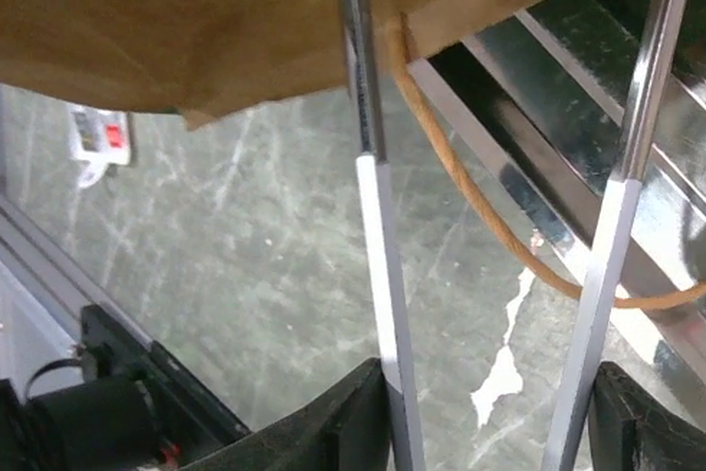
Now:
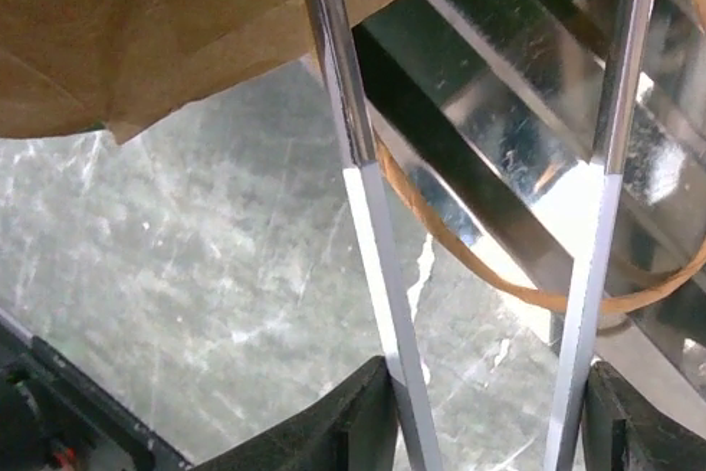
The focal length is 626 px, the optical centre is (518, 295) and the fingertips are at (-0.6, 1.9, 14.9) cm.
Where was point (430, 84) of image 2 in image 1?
[533, 108]
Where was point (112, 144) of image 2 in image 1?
[246, 169]
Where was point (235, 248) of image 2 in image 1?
[348, 263]
